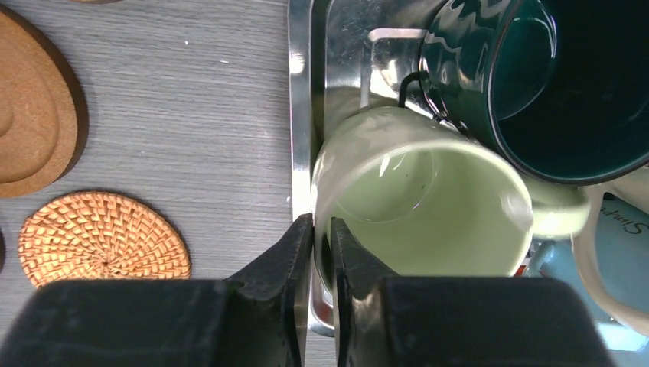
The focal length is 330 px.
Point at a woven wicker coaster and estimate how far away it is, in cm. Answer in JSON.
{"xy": [93, 237], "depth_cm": 21.3}
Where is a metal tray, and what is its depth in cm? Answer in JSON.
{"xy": [354, 37], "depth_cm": 18.4}
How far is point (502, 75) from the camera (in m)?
0.190
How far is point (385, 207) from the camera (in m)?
0.202
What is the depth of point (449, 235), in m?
0.171
